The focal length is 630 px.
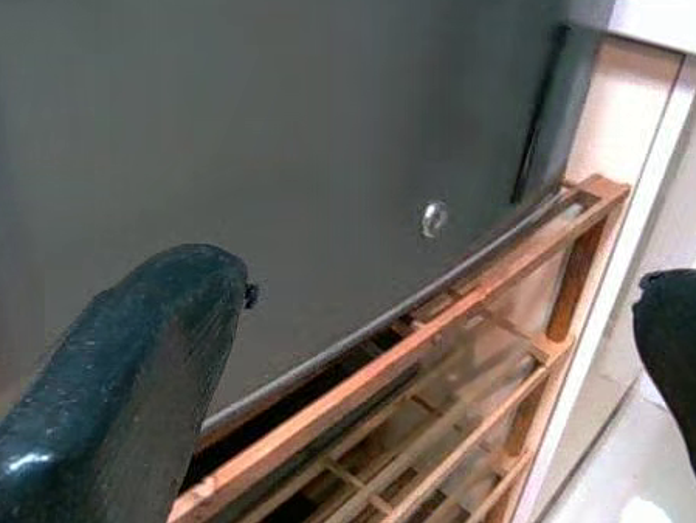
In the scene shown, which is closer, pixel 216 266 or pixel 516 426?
pixel 216 266

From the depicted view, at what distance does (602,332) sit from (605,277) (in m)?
0.067

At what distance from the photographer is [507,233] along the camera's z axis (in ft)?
1.421

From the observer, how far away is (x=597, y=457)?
3.404 ft

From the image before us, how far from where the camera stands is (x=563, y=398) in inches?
27.46

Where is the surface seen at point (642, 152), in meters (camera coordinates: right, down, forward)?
(0.264, -0.097, 0.539)

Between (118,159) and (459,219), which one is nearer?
(118,159)

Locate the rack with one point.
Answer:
[485, 308]

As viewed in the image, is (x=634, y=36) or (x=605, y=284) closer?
(x=634, y=36)

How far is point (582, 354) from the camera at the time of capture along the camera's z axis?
2.174 feet

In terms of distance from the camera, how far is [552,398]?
2.278ft

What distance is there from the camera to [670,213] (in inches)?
25.22

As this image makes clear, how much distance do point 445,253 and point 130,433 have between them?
31.6cm

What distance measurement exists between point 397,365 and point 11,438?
11.58 inches

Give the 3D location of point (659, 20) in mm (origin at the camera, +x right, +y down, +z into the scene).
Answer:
(247, -191, 469)

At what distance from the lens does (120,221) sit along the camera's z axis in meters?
0.198

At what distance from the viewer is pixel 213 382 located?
3.75 inches

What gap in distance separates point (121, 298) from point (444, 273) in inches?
12.59
